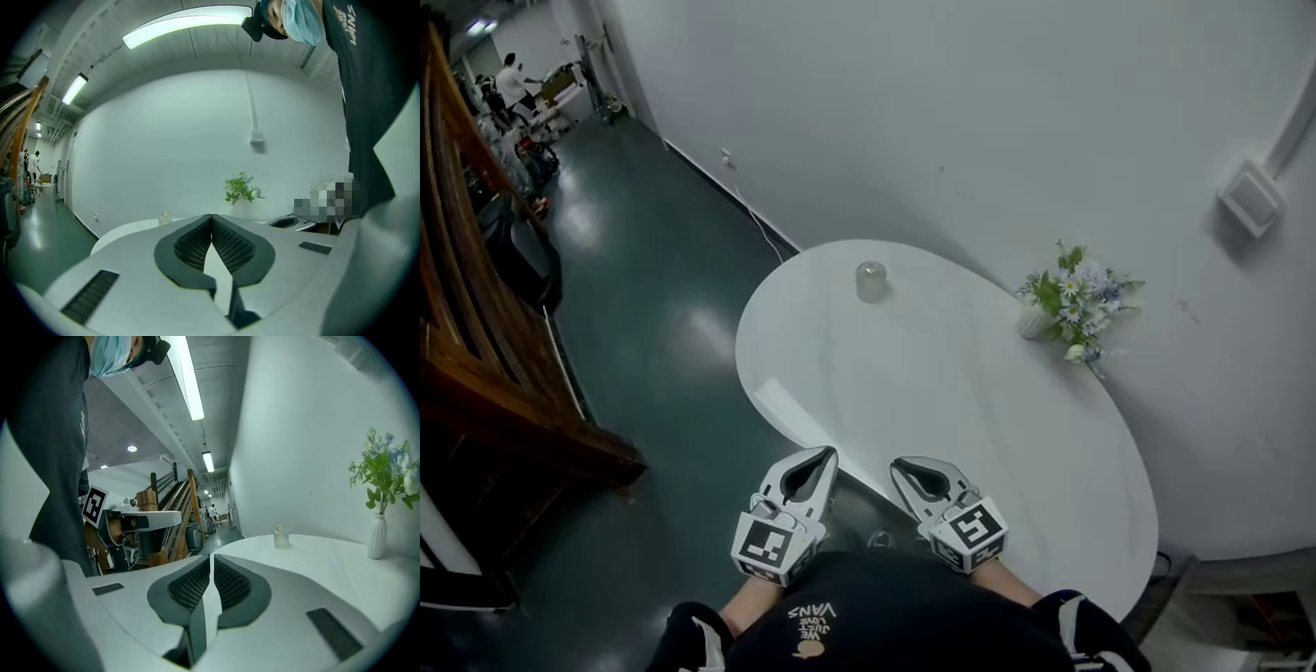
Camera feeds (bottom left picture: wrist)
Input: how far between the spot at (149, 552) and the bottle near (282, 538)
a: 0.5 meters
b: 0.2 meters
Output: a
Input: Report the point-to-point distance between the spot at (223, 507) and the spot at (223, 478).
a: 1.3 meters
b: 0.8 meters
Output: a
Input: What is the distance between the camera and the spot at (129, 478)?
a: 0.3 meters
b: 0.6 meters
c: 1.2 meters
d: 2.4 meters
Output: d
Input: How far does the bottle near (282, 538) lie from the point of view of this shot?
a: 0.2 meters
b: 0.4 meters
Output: b
